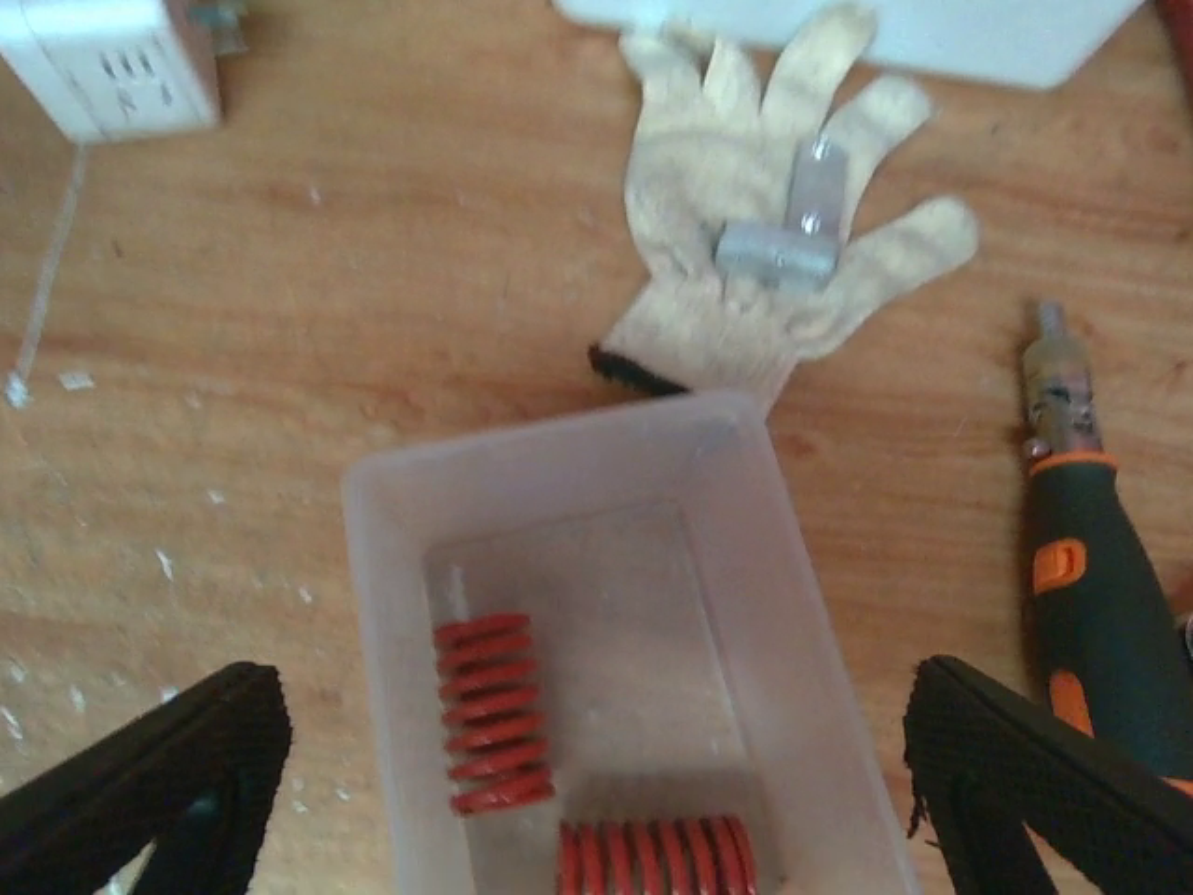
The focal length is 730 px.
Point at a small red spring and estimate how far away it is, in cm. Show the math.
Location: (491, 694)
Edges: (477, 619), (504, 807)
Apparent size = √((504 − 477)² + (807 − 619)²) = 190 px
True size ≈ 5.0 cm
Depth = focal length × true size / apparent size = 730 × 5.0 / 190 = 19.2 cm
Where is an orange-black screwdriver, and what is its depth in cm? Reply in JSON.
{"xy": [1111, 662], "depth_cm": 21.8}
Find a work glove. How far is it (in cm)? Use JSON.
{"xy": [714, 140], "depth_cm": 30.7}
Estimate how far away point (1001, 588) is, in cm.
25.7
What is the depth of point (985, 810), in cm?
8.1
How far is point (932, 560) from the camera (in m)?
0.258
